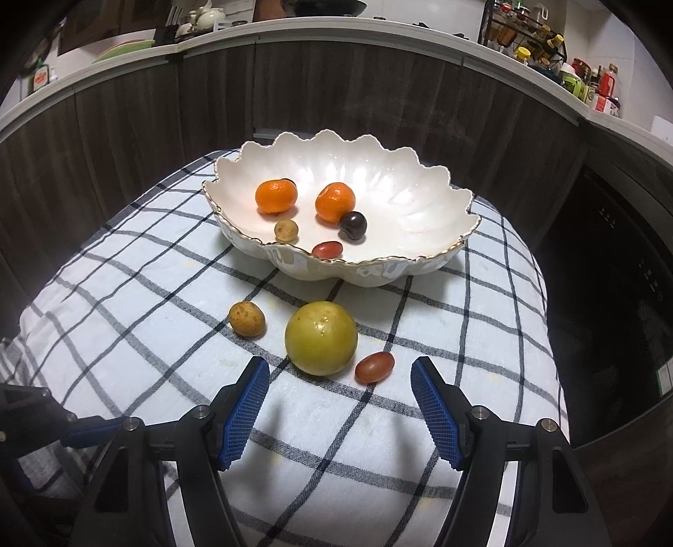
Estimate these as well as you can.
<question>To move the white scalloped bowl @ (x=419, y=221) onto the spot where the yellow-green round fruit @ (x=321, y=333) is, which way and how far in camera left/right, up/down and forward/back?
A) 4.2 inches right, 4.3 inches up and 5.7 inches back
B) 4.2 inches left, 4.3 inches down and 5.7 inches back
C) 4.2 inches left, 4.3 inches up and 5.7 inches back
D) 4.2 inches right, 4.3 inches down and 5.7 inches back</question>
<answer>B</answer>
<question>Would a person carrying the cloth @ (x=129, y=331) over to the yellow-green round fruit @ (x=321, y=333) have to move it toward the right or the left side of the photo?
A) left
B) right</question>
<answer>B</answer>
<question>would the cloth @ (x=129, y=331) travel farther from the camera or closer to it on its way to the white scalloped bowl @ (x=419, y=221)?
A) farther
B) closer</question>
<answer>A</answer>
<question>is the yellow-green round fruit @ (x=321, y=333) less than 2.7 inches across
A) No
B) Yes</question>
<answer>B</answer>
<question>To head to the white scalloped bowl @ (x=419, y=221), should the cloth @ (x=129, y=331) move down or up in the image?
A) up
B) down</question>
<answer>A</answer>
